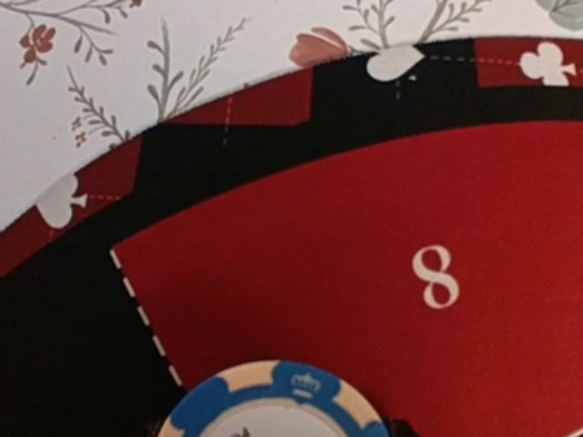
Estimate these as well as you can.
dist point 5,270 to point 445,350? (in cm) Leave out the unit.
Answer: 10.7
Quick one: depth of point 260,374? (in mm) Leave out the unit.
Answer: 78
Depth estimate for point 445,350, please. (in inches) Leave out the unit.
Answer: 4.0
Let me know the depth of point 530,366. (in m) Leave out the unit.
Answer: 0.100
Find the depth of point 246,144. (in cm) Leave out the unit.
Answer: 11.8
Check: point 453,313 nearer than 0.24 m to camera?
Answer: Yep
